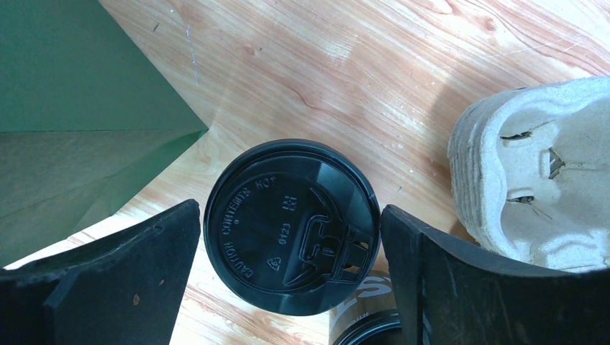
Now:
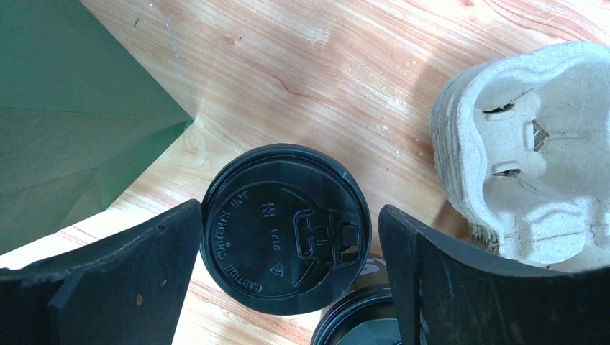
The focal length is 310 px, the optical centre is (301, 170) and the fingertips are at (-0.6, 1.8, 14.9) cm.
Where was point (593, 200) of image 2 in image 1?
[607, 233]
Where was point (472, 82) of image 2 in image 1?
[497, 111]
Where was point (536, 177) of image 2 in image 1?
[549, 204]
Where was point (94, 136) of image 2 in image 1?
[118, 149]
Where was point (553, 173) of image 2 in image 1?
[567, 202]
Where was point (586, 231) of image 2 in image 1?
[600, 263]
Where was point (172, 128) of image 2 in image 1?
[186, 136]
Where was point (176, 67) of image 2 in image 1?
[194, 75]
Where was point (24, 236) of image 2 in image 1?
[36, 244]
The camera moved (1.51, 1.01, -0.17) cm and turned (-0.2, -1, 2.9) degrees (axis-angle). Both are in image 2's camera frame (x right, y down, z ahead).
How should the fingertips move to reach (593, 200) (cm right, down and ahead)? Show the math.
Match in image 1: (607, 233)
Lens distortion: small
With the camera's turn undone = (607, 233) rotated by (0.2, 1, -2.9) degrees = (621, 217)
Disparity in x = 621 − 593 = 28 px
Pixels from centre = 621 − 301 = 320 px
Depth = (focal length × move right − pixels from centre × move ahead) / disparity = (310 × 1.51 − 320 × (-0.17)) / 28 = (468.1 − (-54.4)) / 28 = 522.5 / 28 = 18.7 cm
Right of the camera ≈ 17.8 cm
Down from the camera ≈ 1.8 cm
From the fingertips = (right, down, depth) − fingertips = (17.8, 1.8, 18.7) − (-0.6, 1.8, 14.9) = (18.4, 0.0, 3.8) cm
Between the fingers? no
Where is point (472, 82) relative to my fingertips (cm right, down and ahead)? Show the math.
Match in image 1: (497, 111)
Lens distortion: small
With the camera's turn undone = (497, 111) rotated by (0.2, 1, -2.9) degrees = (501, 99)
Disparity in x = 501 − 472 = 29 px
Pixels from centre = 501 − 301 = 200 px
Depth = (focal length × move right − pixels from centre × move ahead) / disparity = (310 × 1.51 − 200 × (-0.17)) / 29 = (468.1 − (-34)) / 29 = 502.1 / 29 = 17.3 cm
Right of the camera = (x − centre x) × depth / focal length = (472 − 301) × 17.3 / 310 = 9.5 cm
Down from the camera = (y − centre y) × depth / focal length = (82 − 170) × 17.3 / 310 = -4.9 cm
From the fingertips = (right, down, depth) − fingertips = (9.5, -4.9, 17.3) − (-0.6, 1.8, 14.9) = (10.1, -6.7, 2.4) cm
Between the fingers? no
